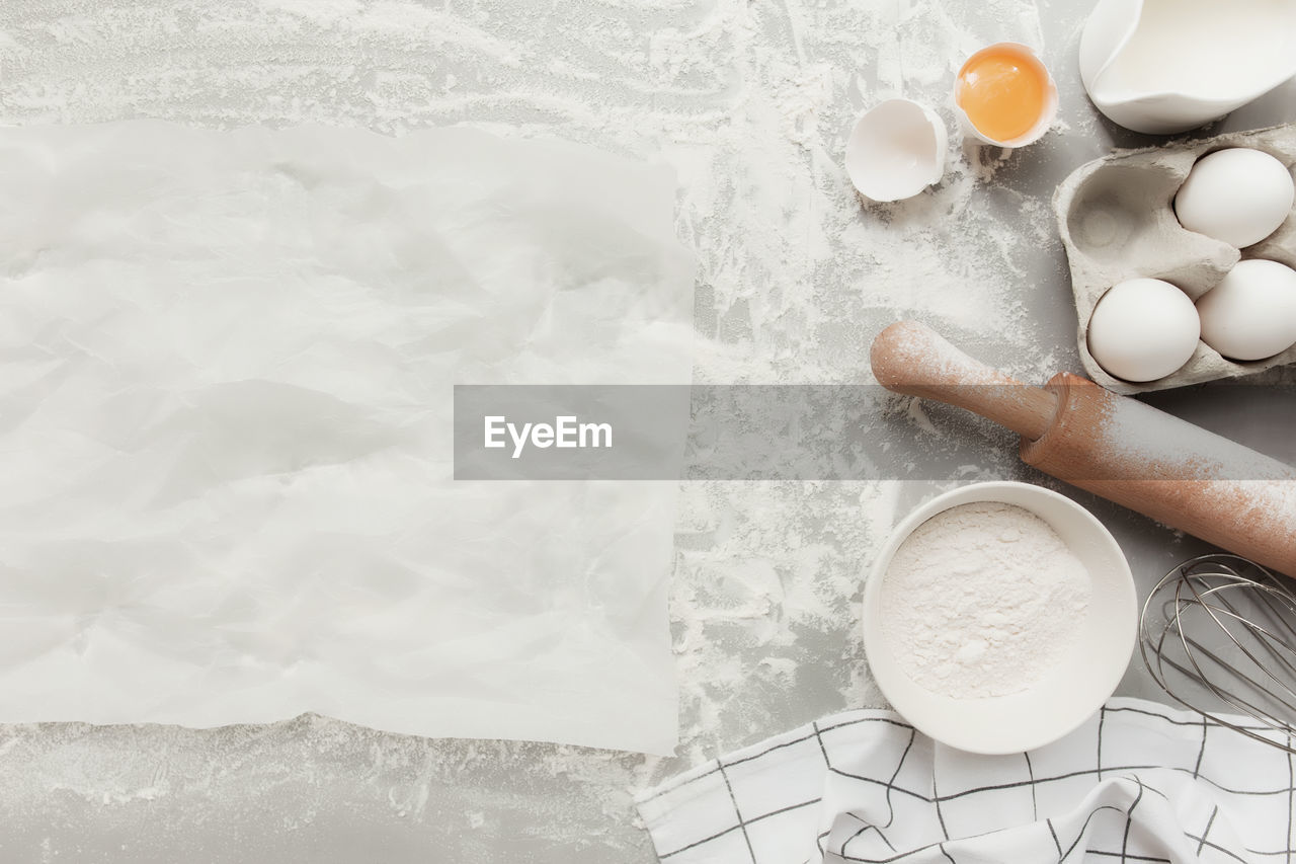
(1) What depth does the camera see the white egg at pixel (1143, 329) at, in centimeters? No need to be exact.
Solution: 37
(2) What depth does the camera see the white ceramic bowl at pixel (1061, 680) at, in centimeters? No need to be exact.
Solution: 39
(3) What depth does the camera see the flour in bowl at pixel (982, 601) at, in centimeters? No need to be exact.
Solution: 39
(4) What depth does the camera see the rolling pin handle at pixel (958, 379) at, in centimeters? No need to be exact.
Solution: 38
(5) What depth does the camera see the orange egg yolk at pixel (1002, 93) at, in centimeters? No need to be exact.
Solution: 40
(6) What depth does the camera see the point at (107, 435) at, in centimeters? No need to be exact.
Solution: 41
